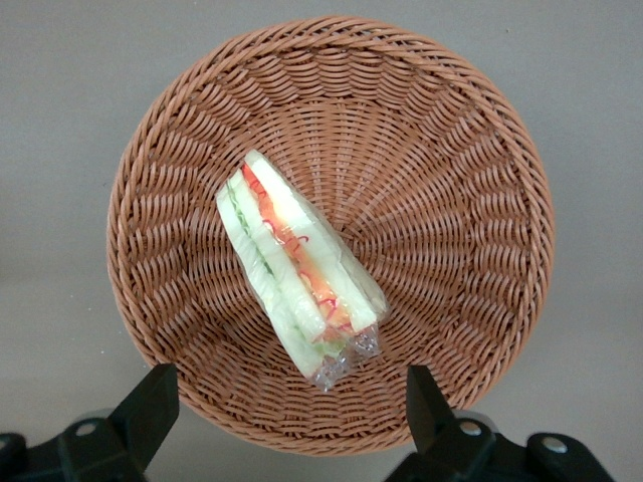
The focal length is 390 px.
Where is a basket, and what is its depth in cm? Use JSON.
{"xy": [452, 181], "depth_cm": 28.6}
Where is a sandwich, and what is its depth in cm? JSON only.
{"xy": [296, 271], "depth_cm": 20.8}
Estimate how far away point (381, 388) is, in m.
0.305
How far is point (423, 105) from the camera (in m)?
0.261
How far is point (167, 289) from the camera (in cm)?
28.5
